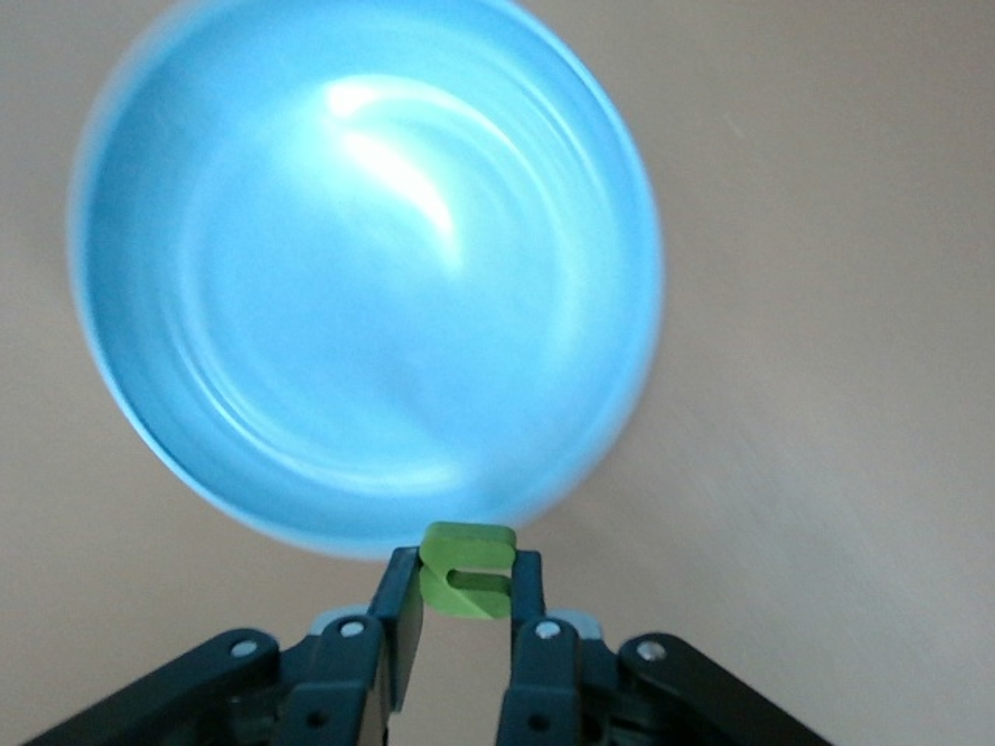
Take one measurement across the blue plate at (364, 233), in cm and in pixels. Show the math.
Actual size ≈ 20.0 cm
Edges: (73, 278), (661, 278)
Size in the image = 661 − 73 = 588 px
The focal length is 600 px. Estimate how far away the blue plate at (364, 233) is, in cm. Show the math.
Distance from the camera = focal length × actual size / size in the image = 600 × 20.0 / 588 = 20.4 cm
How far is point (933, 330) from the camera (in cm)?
23.0
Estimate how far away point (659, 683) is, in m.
0.101
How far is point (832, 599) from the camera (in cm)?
25.0
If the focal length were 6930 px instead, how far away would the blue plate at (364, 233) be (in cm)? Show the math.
Distance from the camera = focal length × actual size / size in the image = 6930 × 20.0 / 588 = 235.7 cm
